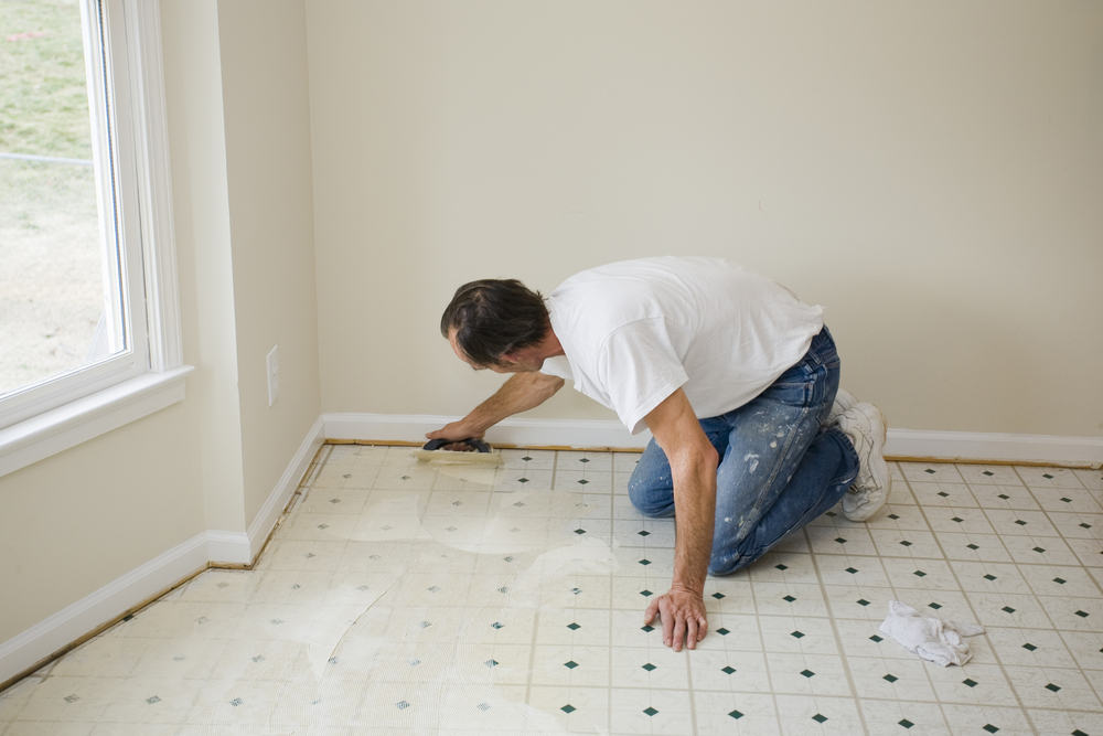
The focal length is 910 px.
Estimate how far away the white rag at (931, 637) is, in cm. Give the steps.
Edge pixels: (879, 626), (971, 654)
Real span ~ 19.8 cm
Span in pixels = sqrt((971 - 879)**2 + (654 - 626)**2) = 96 px
Distance from the camera = focal length * real span / span in pixels = 910 * 19.8 / 96 = 187.7 cm
